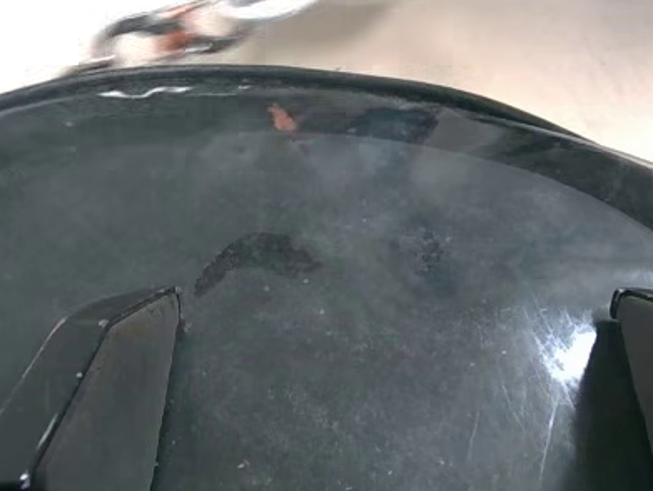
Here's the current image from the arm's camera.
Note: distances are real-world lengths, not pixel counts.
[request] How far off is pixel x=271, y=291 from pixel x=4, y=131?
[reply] Best guess: 62 mm.
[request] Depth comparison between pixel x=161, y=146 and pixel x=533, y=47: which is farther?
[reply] Probably pixel x=533, y=47.
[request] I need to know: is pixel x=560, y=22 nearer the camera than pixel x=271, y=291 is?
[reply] Nope.
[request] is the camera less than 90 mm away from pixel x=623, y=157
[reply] Nope.
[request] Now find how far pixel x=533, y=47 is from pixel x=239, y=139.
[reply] Just about 100 mm.
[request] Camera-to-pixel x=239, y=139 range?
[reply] About 130 mm.
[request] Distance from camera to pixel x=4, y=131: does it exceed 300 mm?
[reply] Nope.
